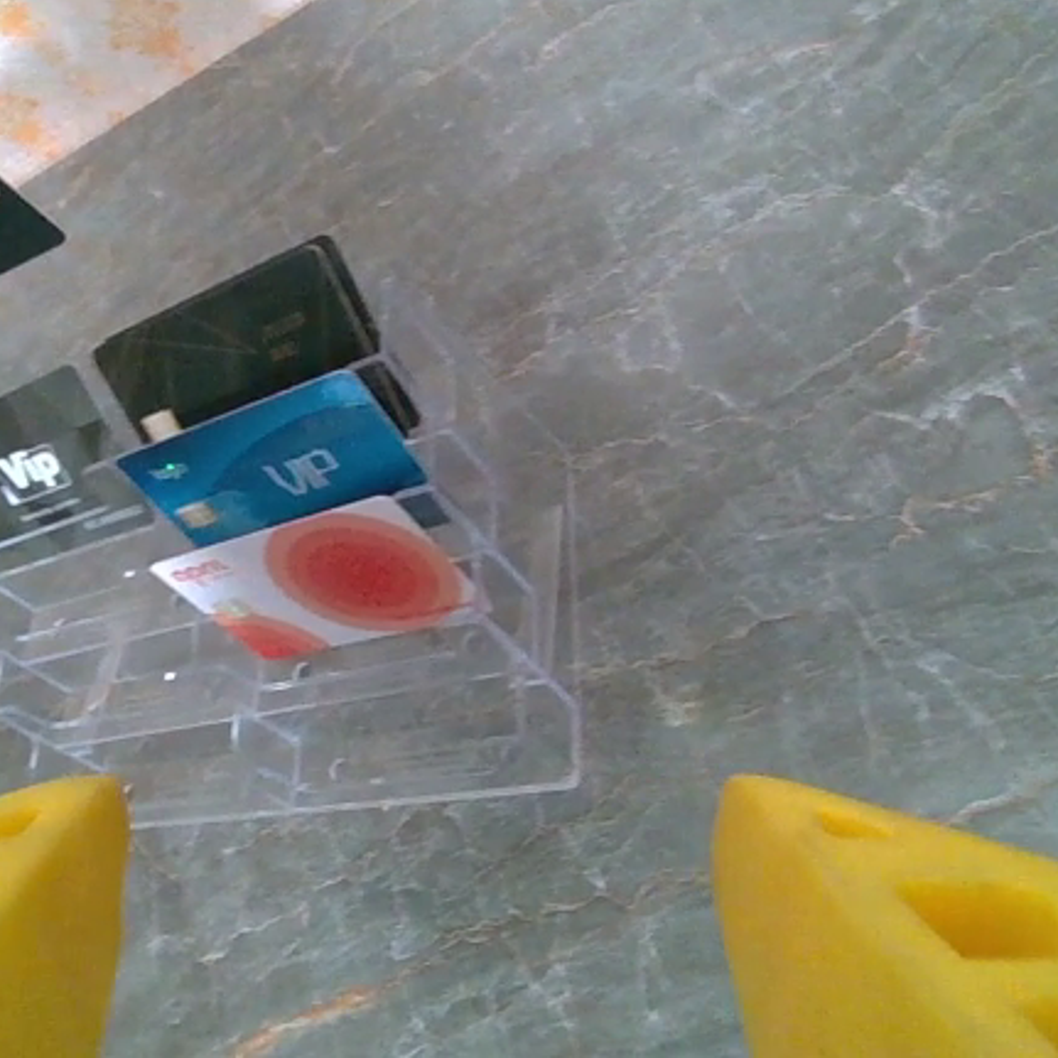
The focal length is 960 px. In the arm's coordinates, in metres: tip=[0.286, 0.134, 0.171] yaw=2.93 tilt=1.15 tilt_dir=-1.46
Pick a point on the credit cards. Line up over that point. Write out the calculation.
Credit cards: pixel (276, 470)
Going straight down, the gripper lands at: (859, 964)
Error right in the image ~ -0.100 m
Error up in the image ~ 0.119 m
Image right, in the arm's axes = (cos(yaw), sin(yaw)) = (cos(2.93), sin(2.93)) = (-0.978, 0.210)
Image up, in the arm's axes = (-sin(yaw), cos(yaw)) = (-0.210, -0.978)
Move = error right * image right + error up * image up = -0.100 * (-0.978, 0.210) + 0.119 * (-0.210, -0.978) = (0.073, -0.137) m
New position = tip + move = (0.286, 0.134) + (0.073, -0.137) = (0.359, -0.003) m
Length of the move = sqrt(0.073**2 + (-0.137)**2) = 0.155 m
Lined up to begin with (within 0.02 m)? 0.155 >= 0.02, so no
